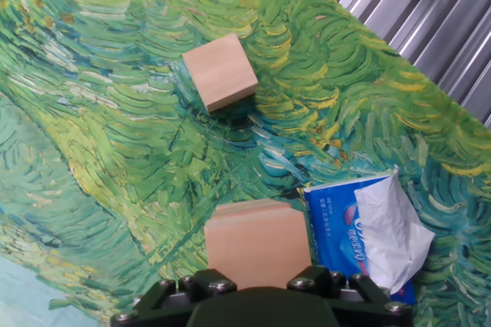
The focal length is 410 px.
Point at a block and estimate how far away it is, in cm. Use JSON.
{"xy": [216, 62], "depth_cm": 42.6}
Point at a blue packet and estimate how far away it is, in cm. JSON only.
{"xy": [330, 198], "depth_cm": 44.3}
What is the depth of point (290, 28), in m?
0.495
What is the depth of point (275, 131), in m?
0.485
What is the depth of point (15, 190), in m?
0.449
